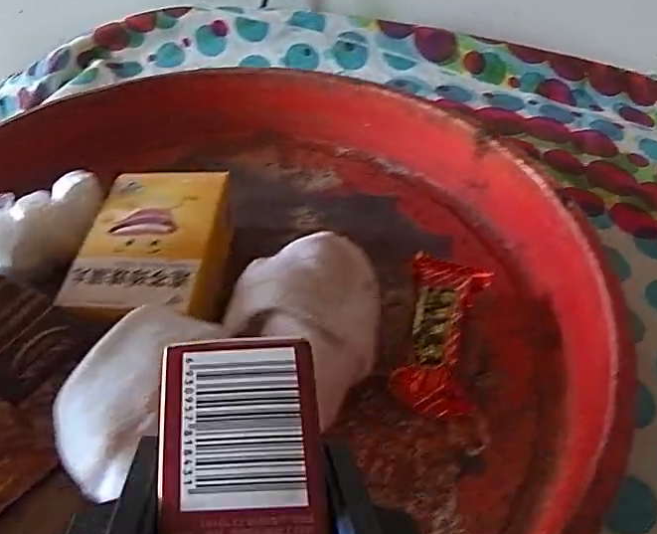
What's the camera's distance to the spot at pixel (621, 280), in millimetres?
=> 261 mm
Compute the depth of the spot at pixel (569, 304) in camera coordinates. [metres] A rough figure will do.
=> 0.22 m
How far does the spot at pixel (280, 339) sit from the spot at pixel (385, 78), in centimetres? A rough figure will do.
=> 32 cm
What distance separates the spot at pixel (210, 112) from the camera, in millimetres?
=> 337 mm
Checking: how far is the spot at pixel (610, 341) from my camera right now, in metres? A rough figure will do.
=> 0.18 m
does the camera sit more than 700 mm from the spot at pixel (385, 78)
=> no
